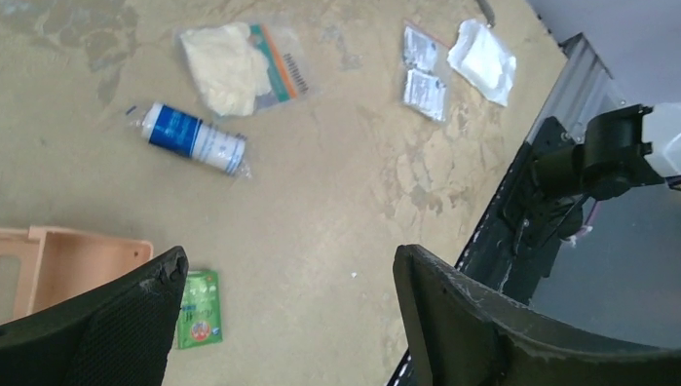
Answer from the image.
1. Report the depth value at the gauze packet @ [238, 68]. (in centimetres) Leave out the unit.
38
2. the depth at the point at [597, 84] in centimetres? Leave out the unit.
70
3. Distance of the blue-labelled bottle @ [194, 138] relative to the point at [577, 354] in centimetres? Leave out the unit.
32
